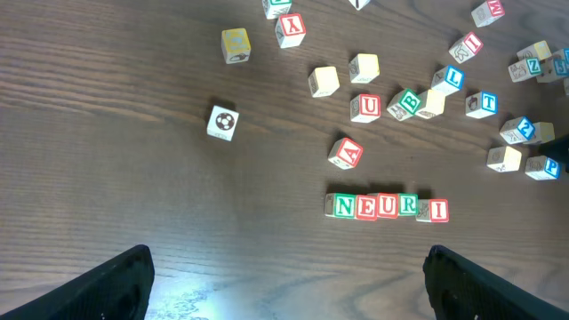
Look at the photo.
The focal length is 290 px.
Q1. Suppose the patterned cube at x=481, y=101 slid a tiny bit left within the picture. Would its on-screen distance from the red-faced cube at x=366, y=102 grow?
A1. no

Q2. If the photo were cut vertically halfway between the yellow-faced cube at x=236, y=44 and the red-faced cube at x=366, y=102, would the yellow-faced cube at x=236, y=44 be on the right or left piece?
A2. left

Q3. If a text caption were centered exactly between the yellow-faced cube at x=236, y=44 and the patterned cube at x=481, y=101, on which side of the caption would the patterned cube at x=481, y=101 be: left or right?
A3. right

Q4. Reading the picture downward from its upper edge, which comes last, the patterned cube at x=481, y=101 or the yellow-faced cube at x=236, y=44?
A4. the patterned cube

